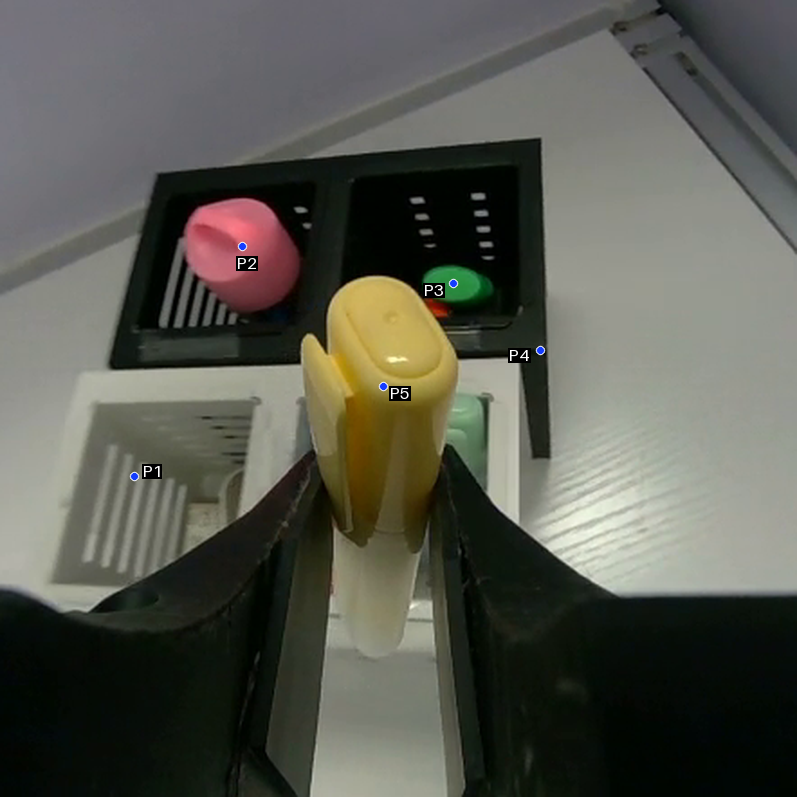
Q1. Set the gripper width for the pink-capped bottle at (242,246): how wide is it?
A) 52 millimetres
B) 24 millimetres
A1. A

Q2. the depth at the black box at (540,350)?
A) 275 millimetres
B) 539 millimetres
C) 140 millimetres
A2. A

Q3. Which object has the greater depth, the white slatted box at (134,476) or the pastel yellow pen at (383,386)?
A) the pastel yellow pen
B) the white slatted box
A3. B

